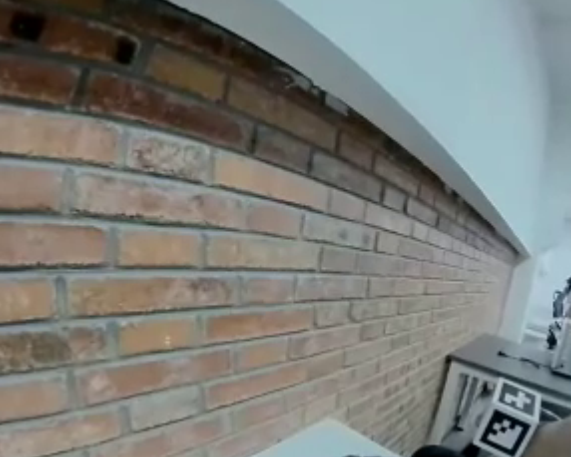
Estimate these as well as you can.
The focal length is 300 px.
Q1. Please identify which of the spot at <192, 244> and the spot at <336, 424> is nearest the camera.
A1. spot at <192, 244>

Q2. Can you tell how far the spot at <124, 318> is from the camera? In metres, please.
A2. 0.367

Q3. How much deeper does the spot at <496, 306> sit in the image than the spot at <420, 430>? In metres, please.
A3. 0.787

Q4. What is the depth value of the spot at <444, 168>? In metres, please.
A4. 0.745

